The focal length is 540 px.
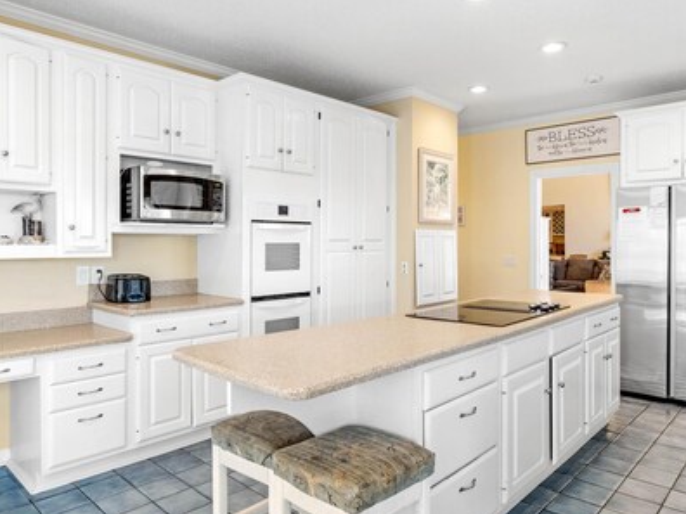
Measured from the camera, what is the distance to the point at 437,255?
4.93 meters

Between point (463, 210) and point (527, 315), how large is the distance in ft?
11.9

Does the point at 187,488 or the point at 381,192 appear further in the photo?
the point at 381,192

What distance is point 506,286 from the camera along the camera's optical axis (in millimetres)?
5869

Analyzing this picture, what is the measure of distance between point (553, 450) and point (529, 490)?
28cm

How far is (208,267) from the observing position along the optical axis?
388cm

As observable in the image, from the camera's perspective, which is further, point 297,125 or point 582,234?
point 582,234

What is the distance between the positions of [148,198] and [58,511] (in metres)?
1.66

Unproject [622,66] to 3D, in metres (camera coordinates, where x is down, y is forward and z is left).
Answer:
(-1.42, 3.95, -2.08)

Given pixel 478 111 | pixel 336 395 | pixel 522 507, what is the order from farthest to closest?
pixel 478 111
pixel 522 507
pixel 336 395

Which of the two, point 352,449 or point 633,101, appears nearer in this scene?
point 352,449

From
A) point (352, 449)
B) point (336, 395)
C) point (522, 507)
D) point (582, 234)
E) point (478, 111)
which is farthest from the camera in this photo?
point (582, 234)

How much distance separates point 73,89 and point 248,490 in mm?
2370

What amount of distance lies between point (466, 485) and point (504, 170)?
4.35 metres

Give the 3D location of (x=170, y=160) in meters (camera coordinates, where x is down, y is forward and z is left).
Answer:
(-0.63, 3.54, 1.11)

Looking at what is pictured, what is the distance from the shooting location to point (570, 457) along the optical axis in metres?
3.12

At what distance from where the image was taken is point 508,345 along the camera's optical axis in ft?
7.75

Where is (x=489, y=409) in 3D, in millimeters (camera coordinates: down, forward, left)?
(626, 2247, -605)

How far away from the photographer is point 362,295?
4.42 meters

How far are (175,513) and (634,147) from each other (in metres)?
4.21

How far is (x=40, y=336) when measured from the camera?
2984mm

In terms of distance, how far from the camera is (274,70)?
4.11 metres

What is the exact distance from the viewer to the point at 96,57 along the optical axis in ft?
10.2
